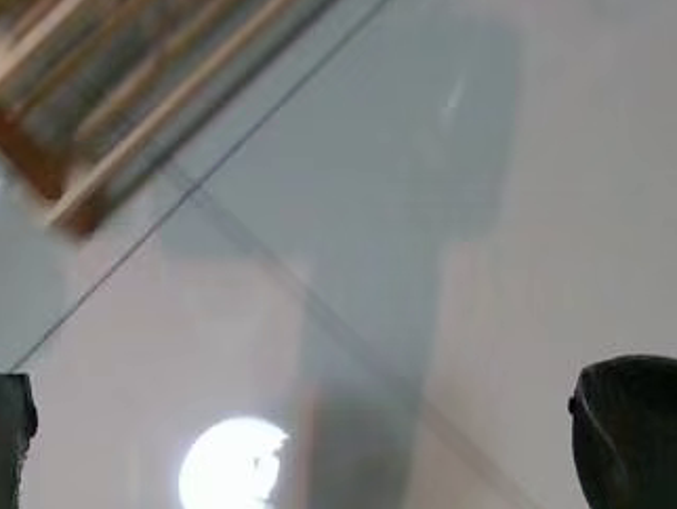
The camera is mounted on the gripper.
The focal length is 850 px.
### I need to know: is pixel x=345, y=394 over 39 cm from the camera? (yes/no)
Yes

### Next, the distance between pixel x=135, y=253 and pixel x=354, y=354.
20.1 cm

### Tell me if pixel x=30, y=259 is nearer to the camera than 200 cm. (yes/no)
Yes

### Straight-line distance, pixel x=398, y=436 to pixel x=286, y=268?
16.4 cm

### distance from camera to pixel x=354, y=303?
69.5 cm

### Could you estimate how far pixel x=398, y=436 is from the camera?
66.8 cm

